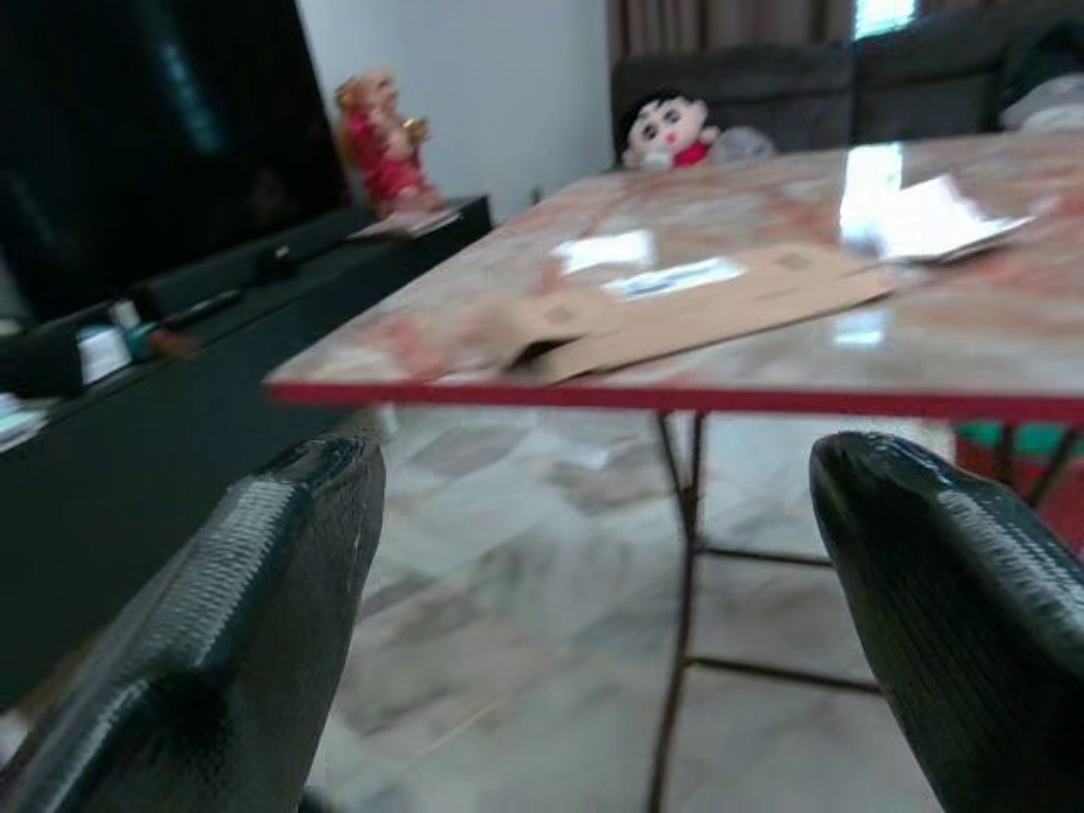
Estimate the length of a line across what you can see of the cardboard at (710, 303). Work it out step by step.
Real span ≈ 28.3 cm
Edge pixels: (491, 350), (875, 269)
Span in the image = √((875 - 491)² + (350 - 269)²) = 392 px
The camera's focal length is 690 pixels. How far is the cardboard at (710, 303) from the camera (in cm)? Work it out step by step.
Distance from the camera = focal length · real span / span in the image = 690 · 28.3 / 392 = 49.8 cm
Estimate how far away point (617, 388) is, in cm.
41.4
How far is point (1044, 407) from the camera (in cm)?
33.3
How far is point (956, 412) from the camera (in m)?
0.348
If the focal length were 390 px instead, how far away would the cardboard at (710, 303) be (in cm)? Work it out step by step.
Distance from the camera = focal length · real span / span in the image = 390 · 28.3 / 392 = 28.2 cm
